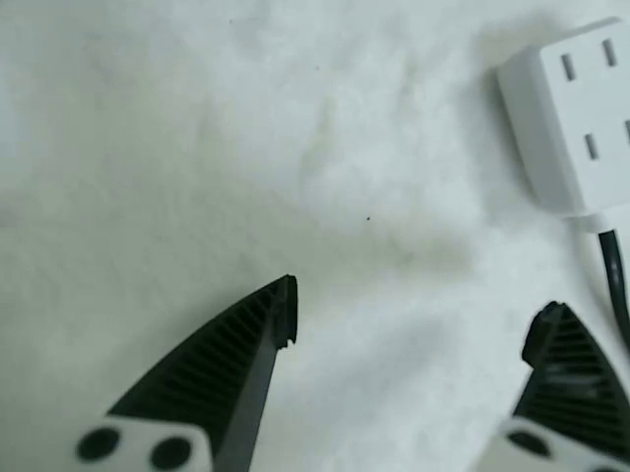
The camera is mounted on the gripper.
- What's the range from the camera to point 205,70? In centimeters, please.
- I'd say 13.5 centimeters.
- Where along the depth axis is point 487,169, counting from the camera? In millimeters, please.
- Its depth is about 143 millimeters.
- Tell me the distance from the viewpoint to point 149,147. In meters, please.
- Maybe 0.134 meters.
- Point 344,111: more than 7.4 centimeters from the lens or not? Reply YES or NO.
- YES.
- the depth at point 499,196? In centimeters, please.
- 14.4 centimeters, roughly.
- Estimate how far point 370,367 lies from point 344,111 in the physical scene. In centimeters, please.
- approx 8.2 centimeters
